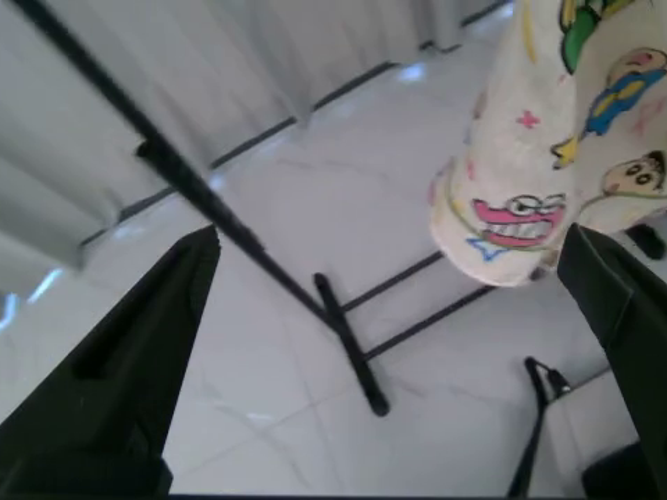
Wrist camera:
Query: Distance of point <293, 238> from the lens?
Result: 130 centimetres.
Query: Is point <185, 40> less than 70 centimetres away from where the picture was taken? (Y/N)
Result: N.
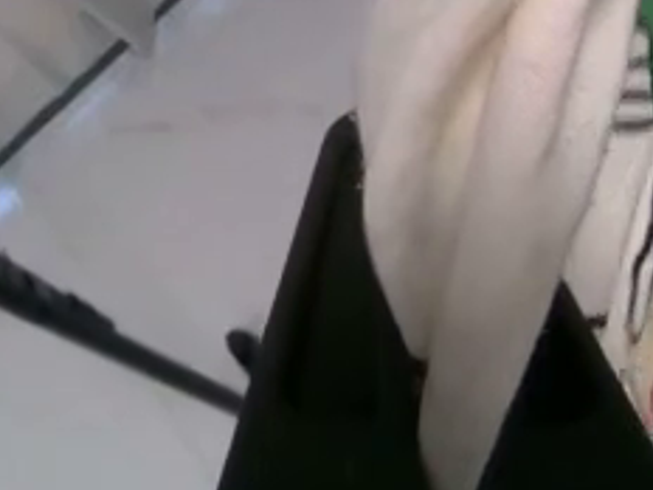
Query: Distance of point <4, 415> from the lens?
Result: 136 centimetres.
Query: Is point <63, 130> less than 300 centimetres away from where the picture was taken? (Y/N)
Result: Y.
